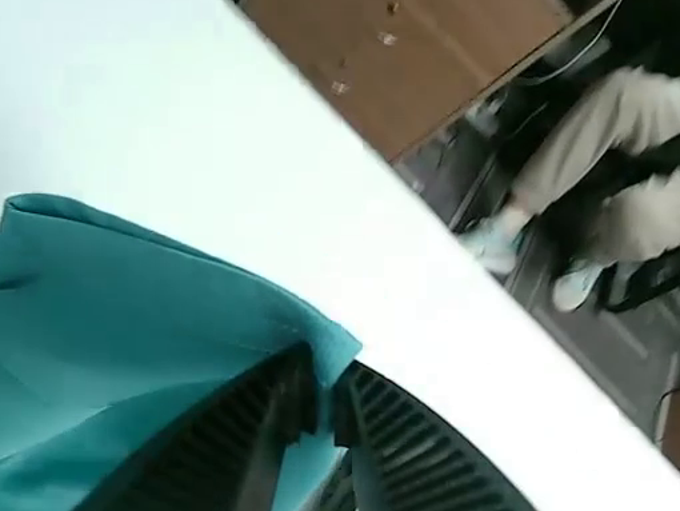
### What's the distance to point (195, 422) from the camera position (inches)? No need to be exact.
The camera is 4 inches from point (195, 422).

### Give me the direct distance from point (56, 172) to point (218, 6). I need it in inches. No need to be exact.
8 inches

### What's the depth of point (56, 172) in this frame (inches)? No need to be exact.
Its depth is about 15 inches.

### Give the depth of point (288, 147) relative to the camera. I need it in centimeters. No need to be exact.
Roughly 49 centimeters.

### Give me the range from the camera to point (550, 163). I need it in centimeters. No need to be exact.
It's roughly 146 centimeters from the lens.

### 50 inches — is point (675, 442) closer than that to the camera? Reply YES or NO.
NO

